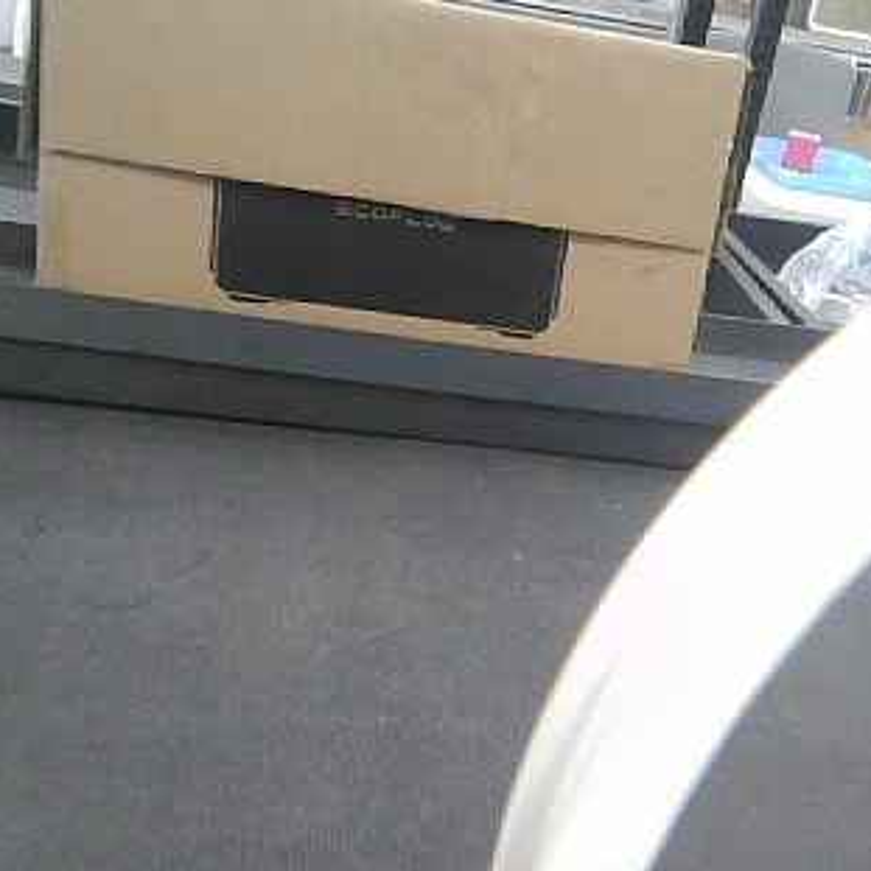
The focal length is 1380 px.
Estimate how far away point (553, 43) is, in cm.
89.8
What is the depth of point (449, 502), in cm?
92.1
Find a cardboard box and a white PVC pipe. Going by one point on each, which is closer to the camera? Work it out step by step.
Cardboard box: at (385, 152), depth ≈ 92.1 cm
White PVC pipe: at (757, 530), depth ≈ 9.0 cm
Compare the depths: 9.0 < 92.1
Answer: white PVC pipe
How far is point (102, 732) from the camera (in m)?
0.641
